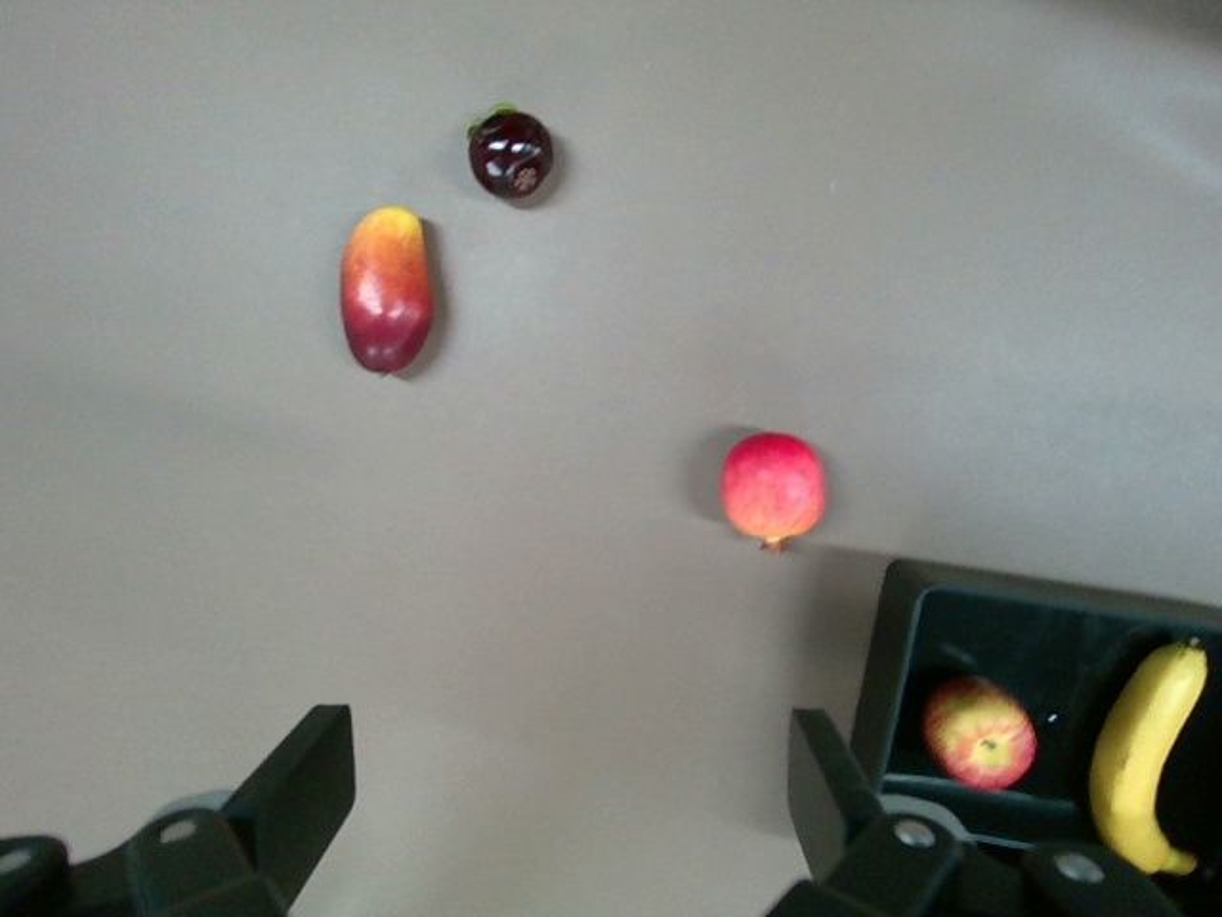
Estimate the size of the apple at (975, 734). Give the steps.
Physical size ≈ 7.3 cm
Endpoints: (942, 768), (1013, 697)
Apparent size = √((1013 - 942)² + (768 - 697)²) = 100 px
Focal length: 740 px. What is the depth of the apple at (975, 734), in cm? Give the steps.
Distance = focal length × physical size / apparent size = 740 × 7.3 / 100 = 54.0 cm
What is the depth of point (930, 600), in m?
0.578
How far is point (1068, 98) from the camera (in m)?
0.522
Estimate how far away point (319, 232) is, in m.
0.581
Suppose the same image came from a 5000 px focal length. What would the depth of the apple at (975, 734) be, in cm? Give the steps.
Distance = focal length × physical size / apparent size = 5000 × 7.3 / 100 = 365.0 cm
